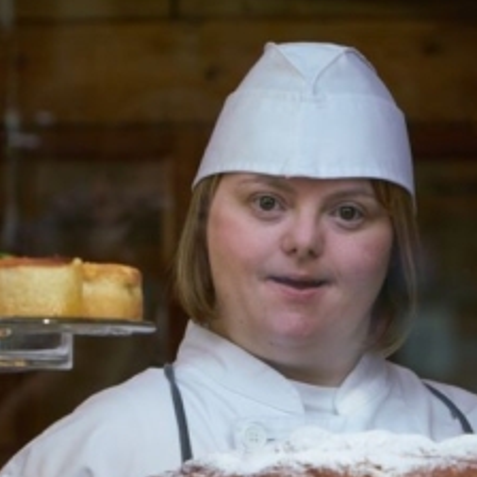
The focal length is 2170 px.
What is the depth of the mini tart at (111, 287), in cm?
235.4
